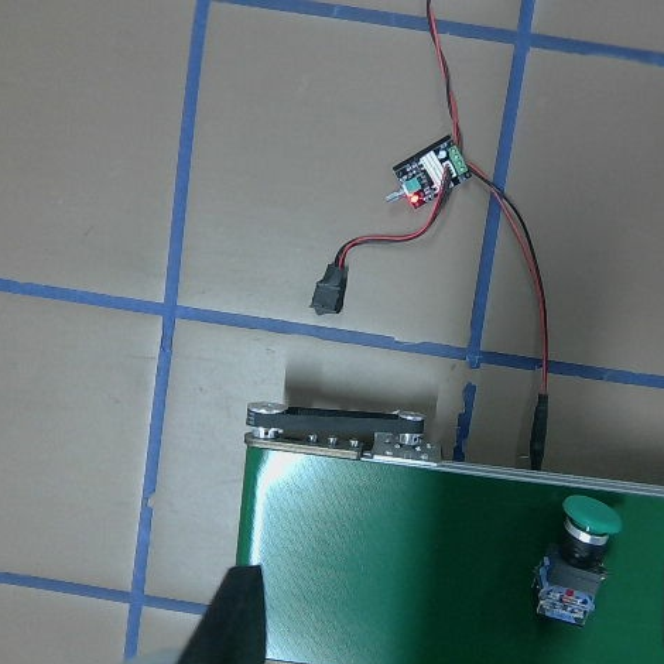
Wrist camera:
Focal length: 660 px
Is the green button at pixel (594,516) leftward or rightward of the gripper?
Right.

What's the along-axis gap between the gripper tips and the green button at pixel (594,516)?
0.256 meters.

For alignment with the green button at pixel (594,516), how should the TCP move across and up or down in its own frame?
0.106 meters right; 0.085 meters down.

